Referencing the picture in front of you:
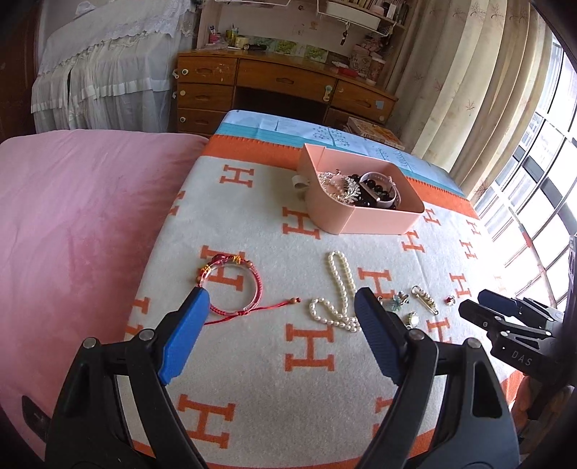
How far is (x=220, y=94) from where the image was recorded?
995 mm

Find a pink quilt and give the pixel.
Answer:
(72, 224)

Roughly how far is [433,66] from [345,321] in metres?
1.141

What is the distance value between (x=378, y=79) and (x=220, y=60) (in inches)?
36.69

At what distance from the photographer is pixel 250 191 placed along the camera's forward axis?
295mm

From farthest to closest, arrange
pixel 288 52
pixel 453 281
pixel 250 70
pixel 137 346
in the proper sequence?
pixel 288 52 > pixel 250 70 > pixel 453 281 > pixel 137 346

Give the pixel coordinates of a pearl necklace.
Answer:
[343, 296]

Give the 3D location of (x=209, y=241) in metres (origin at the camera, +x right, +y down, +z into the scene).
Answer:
(-0.080, 0.016, 0.231)

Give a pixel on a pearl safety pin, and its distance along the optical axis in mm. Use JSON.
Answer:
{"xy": [426, 298], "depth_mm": 230}

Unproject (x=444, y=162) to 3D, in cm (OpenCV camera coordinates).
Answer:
(63.6, -25.2, 67.5)

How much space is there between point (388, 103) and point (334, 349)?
1207mm

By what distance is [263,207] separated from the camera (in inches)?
11.01

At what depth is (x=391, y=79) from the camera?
3.285 feet

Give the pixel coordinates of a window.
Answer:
(541, 180)

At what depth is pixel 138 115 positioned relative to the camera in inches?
37.78

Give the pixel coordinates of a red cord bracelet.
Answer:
(234,285)

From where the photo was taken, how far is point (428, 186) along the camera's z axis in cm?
43.5

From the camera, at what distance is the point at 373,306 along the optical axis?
0.089 meters

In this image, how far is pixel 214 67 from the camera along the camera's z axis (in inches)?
34.51

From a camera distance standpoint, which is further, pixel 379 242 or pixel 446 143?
pixel 446 143

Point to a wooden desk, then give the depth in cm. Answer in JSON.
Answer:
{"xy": [274, 83], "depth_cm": 94.7}

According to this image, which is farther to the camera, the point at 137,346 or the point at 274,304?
the point at 274,304

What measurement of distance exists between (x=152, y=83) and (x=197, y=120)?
0.366 metres
